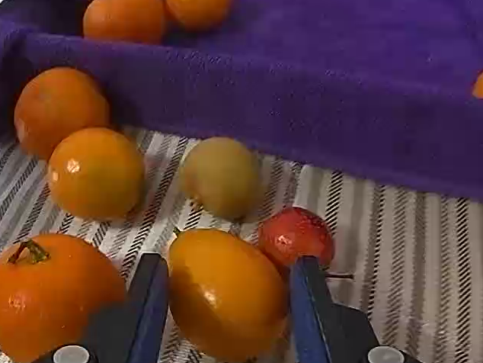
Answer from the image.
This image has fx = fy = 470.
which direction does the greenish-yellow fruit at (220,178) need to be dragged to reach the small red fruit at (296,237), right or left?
Right
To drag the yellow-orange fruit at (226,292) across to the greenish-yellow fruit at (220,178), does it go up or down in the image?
Up
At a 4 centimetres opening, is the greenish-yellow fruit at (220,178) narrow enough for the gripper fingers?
Yes
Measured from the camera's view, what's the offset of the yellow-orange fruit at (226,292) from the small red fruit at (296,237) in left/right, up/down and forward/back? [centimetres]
Left: 2.0 centimetres, then down: 0.7 centimetres, then back: 2.9 centimetres
